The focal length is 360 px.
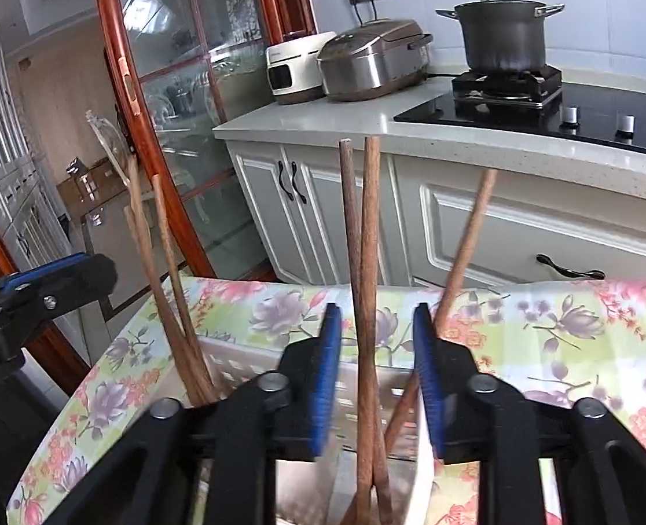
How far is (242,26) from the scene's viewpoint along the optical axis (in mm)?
1260

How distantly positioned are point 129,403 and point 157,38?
4.150ft

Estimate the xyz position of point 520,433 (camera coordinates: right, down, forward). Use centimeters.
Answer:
(4.0, 3.7, 6.1)

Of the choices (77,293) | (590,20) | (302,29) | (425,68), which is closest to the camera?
(77,293)

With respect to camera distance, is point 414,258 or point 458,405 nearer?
point 458,405

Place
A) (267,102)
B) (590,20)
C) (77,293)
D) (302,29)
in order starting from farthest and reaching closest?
(267,102) → (302,29) → (590,20) → (77,293)

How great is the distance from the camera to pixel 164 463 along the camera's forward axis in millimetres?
60

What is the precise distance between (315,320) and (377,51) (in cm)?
76.0

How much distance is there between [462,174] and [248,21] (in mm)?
1266

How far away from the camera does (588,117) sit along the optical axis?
0.47 meters

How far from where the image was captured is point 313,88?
3.536 ft

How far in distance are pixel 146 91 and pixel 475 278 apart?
1252 mm

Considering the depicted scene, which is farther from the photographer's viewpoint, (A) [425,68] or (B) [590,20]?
(A) [425,68]

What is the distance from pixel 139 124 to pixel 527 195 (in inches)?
48.02

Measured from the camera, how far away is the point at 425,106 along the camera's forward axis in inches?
27.26

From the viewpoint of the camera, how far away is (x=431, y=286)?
81.8 cm

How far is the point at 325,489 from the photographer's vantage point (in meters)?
0.22

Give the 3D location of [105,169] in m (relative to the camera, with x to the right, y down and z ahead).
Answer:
(-3.559, -1.366, 4.832)

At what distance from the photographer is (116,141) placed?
2.22 meters

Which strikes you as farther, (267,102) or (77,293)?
(267,102)

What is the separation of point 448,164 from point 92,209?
482.6 centimetres

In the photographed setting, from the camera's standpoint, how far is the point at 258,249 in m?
1.71

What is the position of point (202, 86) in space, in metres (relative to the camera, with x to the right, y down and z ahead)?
(-0.506, -0.685, 1.256)
